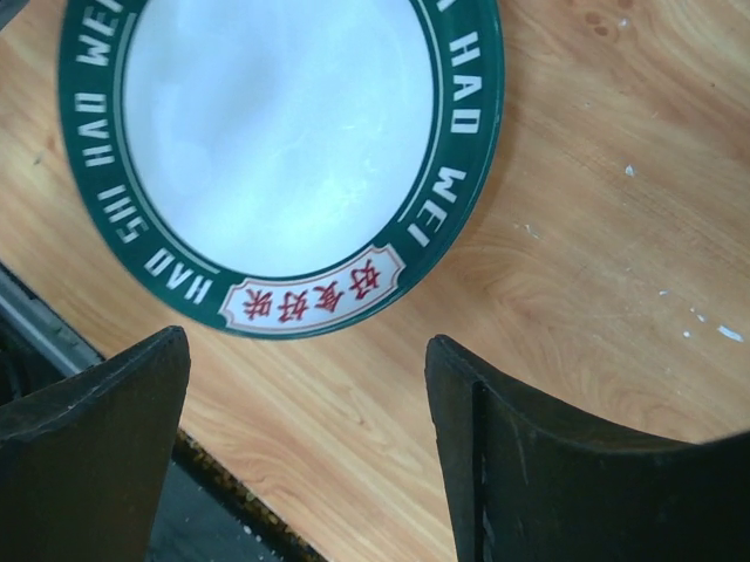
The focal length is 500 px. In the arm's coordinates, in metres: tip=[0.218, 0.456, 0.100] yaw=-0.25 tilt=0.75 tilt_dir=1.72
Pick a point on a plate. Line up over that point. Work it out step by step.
Plate: pixel (280, 123)
Going straight down, the gripper lands at: (363, 294)
Offset right in the image ~ -0.043 m
Offset up in the image ~ 0.070 m
Image right, in the arm's axes = (cos(yaw), sin(yaw)) = (cos(-0.25), sin(-0.25)) = (0.969, -0.247)
Image up, in the arm's axes = (-sin(yaw), cos(yaw)) = (0.247, 0.969)
Move = offset right * image right + offset up * image up = -0.043 * (0.969, -0.247) + 0.070 * (0.247, 0.969) = (-0.024, 0.078) m
Target = tip + move = (0.218, 0.456) + (-0.024, 0.078) = (0.194, 0.534) m
Distance to move = sqrt((-0.024)**2 + 0.078**2) = 0.082 m
Lined up before the move (within 0.02 m)? 0.082 >= 0.02, so no
